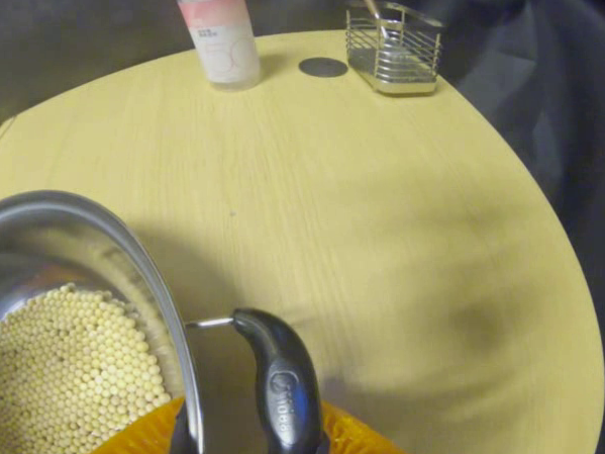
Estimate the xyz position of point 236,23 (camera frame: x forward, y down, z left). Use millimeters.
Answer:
(256, -228, 49)

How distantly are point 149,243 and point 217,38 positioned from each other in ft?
0.766

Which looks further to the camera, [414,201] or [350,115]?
[350,115]

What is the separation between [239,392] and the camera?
0.534 ft

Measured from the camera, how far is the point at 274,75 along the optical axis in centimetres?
34.8

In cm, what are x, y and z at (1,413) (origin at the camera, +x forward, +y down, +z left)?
(12.7, 15.9, 22.8)

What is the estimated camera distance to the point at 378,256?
217 millimetres

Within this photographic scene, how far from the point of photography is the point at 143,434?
0.280ft

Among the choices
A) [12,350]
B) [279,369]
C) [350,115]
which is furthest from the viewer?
[350,115]

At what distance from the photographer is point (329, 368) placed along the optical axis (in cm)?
17.4

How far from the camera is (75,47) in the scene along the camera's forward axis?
0.318 meters

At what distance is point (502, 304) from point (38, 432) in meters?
0.353

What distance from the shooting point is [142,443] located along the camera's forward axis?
0.257ft

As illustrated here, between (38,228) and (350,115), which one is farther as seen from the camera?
(350,115)

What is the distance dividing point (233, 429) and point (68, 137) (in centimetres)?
39.1

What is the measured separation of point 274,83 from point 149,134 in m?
0.151

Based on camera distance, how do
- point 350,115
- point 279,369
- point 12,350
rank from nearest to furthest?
point 279,369 < point 12,350 < point 350,115

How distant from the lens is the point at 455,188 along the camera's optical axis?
25.3 cm

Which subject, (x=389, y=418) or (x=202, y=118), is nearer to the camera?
(x=389, y=418)

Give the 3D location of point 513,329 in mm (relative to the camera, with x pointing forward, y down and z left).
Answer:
(187, 73, -156)

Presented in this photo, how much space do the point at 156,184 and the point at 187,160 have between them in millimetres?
37

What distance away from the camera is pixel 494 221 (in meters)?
0.236

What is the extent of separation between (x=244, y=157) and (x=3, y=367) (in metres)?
0.292
